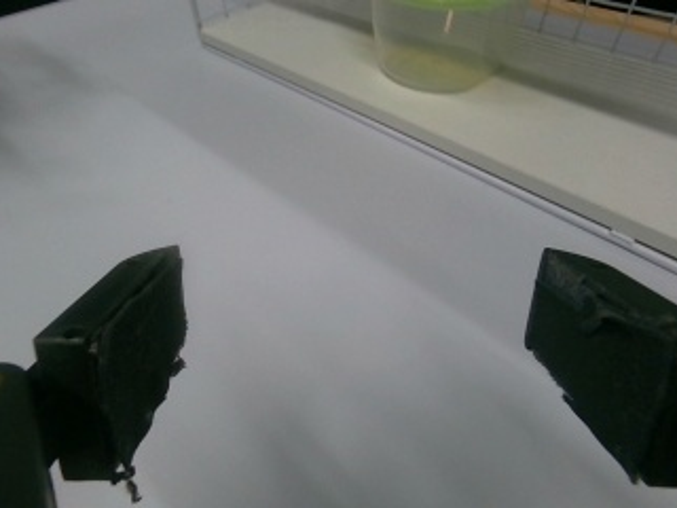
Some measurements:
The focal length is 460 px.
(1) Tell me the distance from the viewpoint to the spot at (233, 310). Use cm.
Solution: Somewhere near 19.6 cm.
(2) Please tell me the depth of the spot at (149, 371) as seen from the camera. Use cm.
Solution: The depth is 7.4 cm.
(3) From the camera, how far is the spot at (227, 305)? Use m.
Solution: The depth is 0.198 m.
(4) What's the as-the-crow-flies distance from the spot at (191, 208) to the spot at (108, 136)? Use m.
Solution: Roughly 0.100 m in a straight line.
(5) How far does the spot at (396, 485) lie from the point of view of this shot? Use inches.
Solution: That's 5.9 in.
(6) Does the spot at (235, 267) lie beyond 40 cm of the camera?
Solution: no
